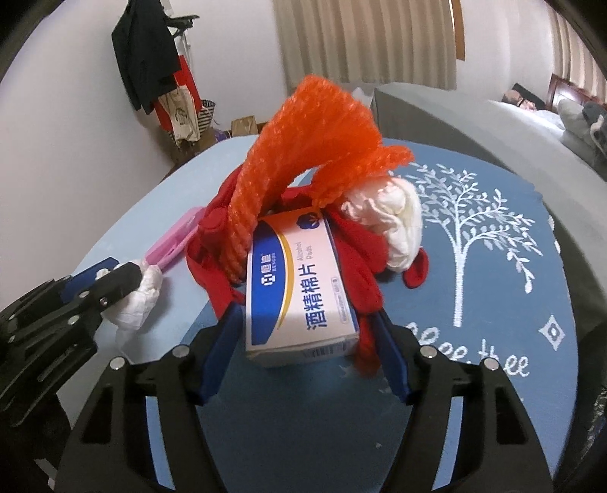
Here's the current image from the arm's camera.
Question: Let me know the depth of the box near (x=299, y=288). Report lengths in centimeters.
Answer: 12.0 centimetres

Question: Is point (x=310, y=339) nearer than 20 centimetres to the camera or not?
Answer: Yes

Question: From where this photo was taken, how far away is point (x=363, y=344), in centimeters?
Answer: 10.2 centimetres

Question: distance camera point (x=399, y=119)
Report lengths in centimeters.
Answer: 99.9 centimetres

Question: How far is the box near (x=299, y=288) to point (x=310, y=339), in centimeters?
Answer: 2.9 centimetres

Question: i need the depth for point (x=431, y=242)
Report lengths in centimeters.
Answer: 16.8 centimetres

